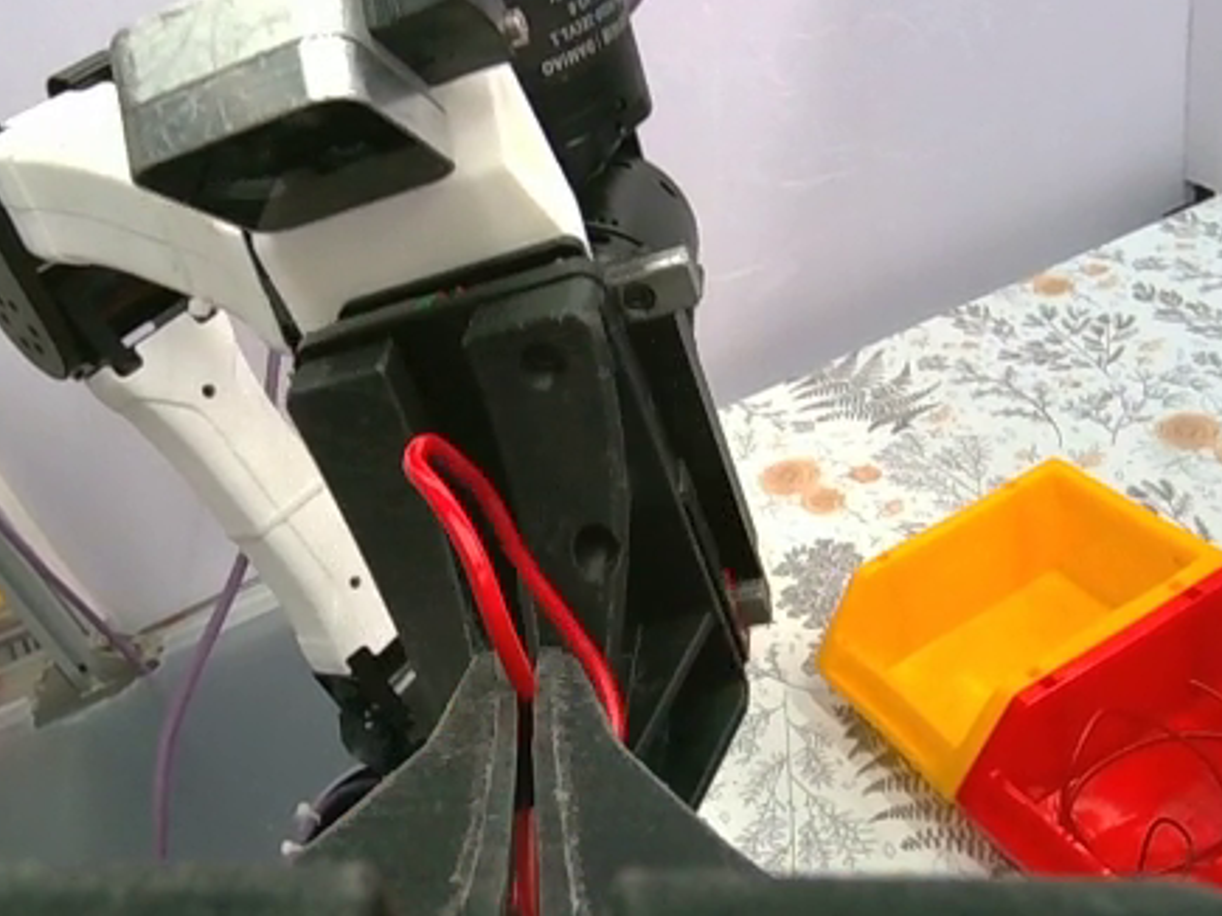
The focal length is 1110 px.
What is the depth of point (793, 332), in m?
0.96
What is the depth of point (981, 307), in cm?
91.5
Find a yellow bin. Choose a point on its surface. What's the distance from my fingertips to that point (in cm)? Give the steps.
Where the fingertips would meet: at (530, 677), depth ≈ 14.9 cm
Yellow bin: at (967, 613), depth ≈ 65.5 cm
Forward = object depth - fingertip depth = 65.5 - 14.9 = 50.6 cm
Right of the fingertips ≈ 25.6 cm
Down from the fingertips ≈ 2.8 cm
Total distance = √(forward² + right² + down²) = √(50.6² + 25.6² + 2.8²) = 56.8 cm
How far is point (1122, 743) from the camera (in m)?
0.56
